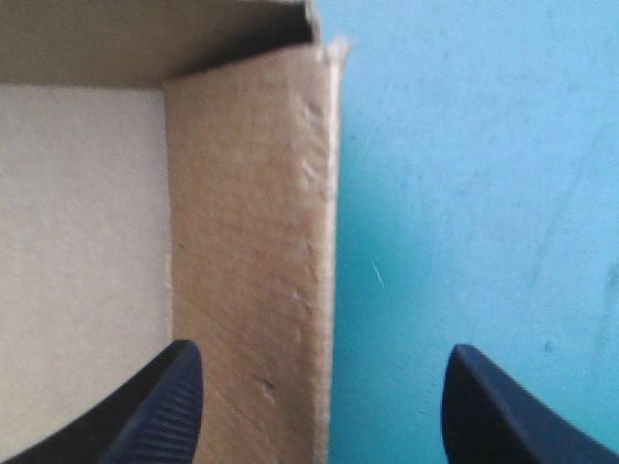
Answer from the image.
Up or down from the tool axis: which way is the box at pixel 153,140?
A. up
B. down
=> A
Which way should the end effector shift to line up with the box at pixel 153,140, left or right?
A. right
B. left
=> B
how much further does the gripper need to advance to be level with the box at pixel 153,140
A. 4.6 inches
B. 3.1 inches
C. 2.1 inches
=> A
